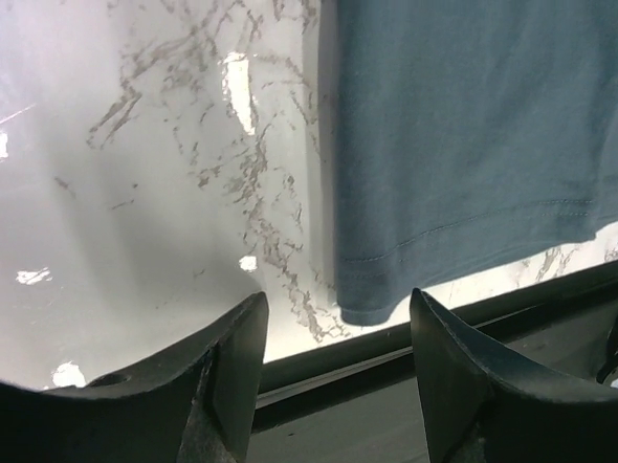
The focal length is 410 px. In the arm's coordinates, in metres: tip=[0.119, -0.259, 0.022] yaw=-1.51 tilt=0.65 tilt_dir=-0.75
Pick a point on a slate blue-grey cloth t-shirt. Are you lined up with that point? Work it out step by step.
Slate blue-grey cloth t-shirt: at (504, 125)
Going straight down, the gripper lands at: (318, 286)
Offset right in the image ≈ 0.085 m
Offset up in the image ≈ 0.055 m
Image right, in the arm's axes = (cos(yaw), sin(yaw)) = (cos(-1.51), sin(-1.51)) = (0.061, -0.998)
Image up, in the arm's axes = (-sin(yaw), cos(yaw)) = (0.998, 0.061)
Move = offset right × image right + offset up × image up = 0.085 × (0.061, -0.998) + 0.055 × (0.998, 0.061) = (0.060, -0.081) m
Target = tip + move = (0.119, -0.259) + (0.060, -0.081) = (0.179, -0.340) m
Length of the move = √(0.060² + (-0.081)²) = 0.101 m
Lined up (within 0.02 m)? 0.101 ≥ 0.02, so no
